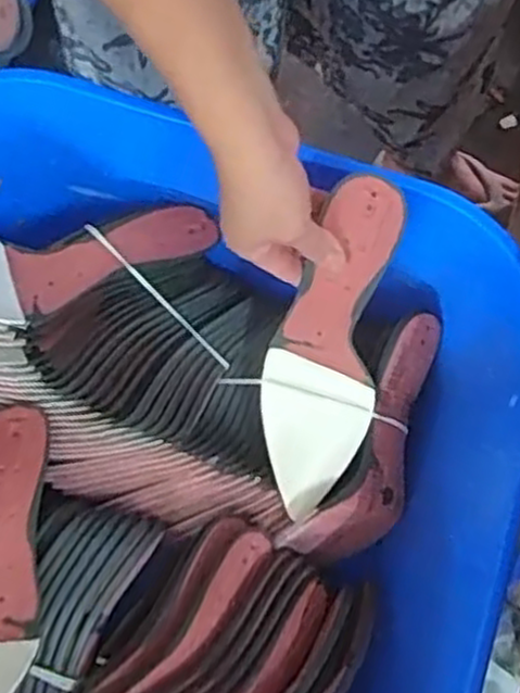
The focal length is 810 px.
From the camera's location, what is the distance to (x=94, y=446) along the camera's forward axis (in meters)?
0.620

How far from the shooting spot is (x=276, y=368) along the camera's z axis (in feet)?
2.030

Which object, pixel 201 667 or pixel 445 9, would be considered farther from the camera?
pixel 445 9

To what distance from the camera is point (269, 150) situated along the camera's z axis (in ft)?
1.526

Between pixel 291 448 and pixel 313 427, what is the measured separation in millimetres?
22

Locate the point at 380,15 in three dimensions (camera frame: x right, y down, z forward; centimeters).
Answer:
(11.7, -32.0, 74.7)

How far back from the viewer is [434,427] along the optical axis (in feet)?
2.038

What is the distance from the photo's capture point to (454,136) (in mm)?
1035

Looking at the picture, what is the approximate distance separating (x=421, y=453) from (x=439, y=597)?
0.360ft

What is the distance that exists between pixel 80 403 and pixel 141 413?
0.156 feet

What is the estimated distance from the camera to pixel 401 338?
2.004 feet

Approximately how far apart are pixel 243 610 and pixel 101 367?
21.1 centimetres

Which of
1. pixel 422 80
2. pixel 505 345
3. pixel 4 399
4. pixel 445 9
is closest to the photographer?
pixel 505 345

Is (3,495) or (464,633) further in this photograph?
(3,495)

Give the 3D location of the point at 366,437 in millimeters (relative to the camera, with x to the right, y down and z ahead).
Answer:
(80, 66, 608)

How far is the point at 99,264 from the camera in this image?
0.612m

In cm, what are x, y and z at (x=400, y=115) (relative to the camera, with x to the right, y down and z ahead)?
(17.6, -29.0, 98.0)

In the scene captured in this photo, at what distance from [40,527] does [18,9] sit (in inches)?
28.32

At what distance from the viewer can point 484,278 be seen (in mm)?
577

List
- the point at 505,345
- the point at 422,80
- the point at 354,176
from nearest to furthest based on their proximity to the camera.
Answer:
the point at 354,176, the point at 505,345, the point at 422,80

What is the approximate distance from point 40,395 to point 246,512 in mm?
181

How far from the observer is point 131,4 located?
38.6 centimetres
